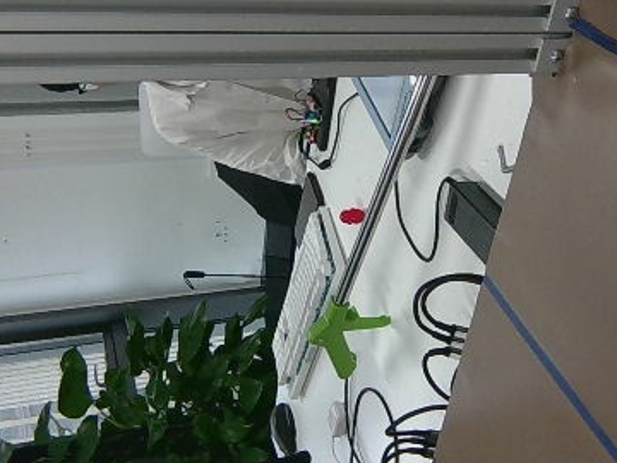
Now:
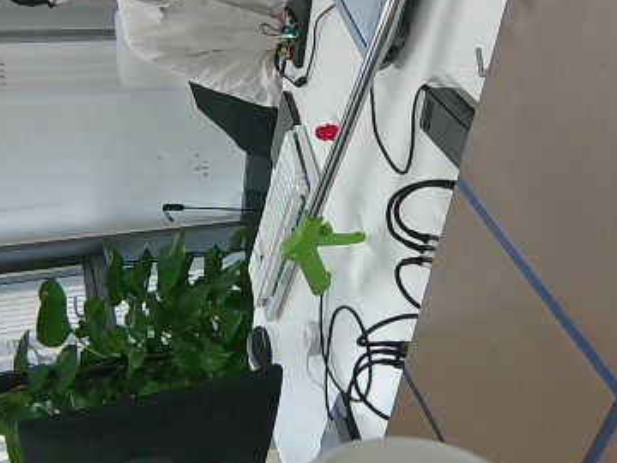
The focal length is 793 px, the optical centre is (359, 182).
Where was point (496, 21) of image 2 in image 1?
[518, 124]
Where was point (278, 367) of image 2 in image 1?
[306, 455]
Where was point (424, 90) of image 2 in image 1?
[448, 182]
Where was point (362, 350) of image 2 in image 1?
[390, 440]
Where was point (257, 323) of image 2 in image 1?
[281, 400]
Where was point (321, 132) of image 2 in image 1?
[346, 216]
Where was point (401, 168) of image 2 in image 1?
[426, 256]
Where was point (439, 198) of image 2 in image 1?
[466, 291]
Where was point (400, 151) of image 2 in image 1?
[424, 239]
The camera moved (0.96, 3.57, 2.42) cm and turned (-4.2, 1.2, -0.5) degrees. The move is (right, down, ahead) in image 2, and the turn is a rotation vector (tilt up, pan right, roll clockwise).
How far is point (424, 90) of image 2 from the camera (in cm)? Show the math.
Same point in image 1: (448, 182)
Lens distortion: small
Corrected for the turn = (448, 182) rotated by (4.2, -1.2, 0.5) degrees = (432, 125)
Disparity in y = 125 - 90 = 35 px
Pixels from centre = 125 - 182 = -57 px
Depth = (focal length * move down - pixels from centre * move ahead) / disparity = (793 * 3.57 - (-57) * 2.42) / 35 = (2831.01 - (-137.94)) / 35 = 2968.95 / 35 = 84.8 cm
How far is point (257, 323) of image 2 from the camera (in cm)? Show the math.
Same point in image 1: (281, 400)
Lens distortion: small
Corrected for the turn = (281, 400) rotated by (4.2, -1.2, 0.5) degrees = (264, 338)
Disparity in y = 338 - 323 = 15 px
Pixels from centre = 338 - 182 = 156 px
Depth = (focal length * move down - pixels from centre * move ahead) / disparity = (793 * 3.57 - 156 * 2.42) / 15 = (2831.01 - 377.52) / 15 = 2453.49 / 15 = 163.6 cm
